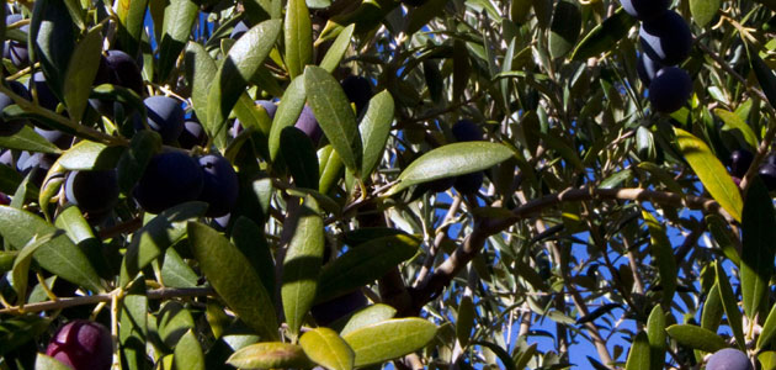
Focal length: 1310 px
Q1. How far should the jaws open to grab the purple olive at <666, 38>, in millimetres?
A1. Maybe 21mm.

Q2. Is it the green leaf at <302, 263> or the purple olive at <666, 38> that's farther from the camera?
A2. the purple olive

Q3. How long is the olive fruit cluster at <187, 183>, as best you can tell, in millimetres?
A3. It's 32mm long.

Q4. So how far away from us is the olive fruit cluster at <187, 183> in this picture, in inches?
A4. Looks like 16.3in.

